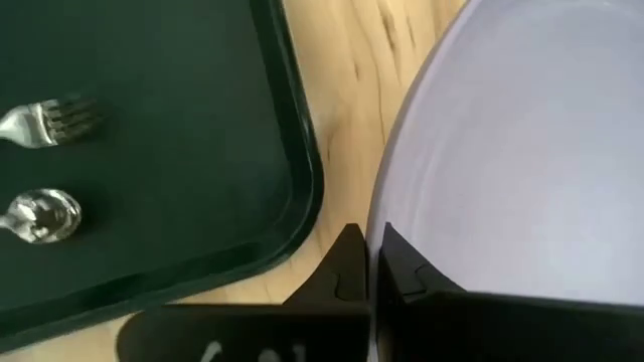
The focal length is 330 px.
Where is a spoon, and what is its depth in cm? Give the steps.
Location: (41, 217)
Opposite edges: (40, 189), (40, 243)
Apparent span = 243 - 189 = 54 px
Physical span ~ 3.4 cm
Depth = focal length * physical span / apparent span = 330 * 3.4 / 54 = 20.8 cm
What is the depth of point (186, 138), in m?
0.230
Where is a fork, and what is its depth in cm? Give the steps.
Location: (45, 124)
Opposite edges: (44, 102), (52, 145)
Apparent span = sqrt((52 - 44)**2 + (145 - 102)**2) = 44 px
Physical span ~ 2.8 cm
Depth = focal length * physical span / apparent span = 330 * 2.8 / 44 = 21.0 cm
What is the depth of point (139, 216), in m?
0.222
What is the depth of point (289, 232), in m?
0.229
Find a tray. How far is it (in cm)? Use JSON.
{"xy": [193, 175], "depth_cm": 23.1}
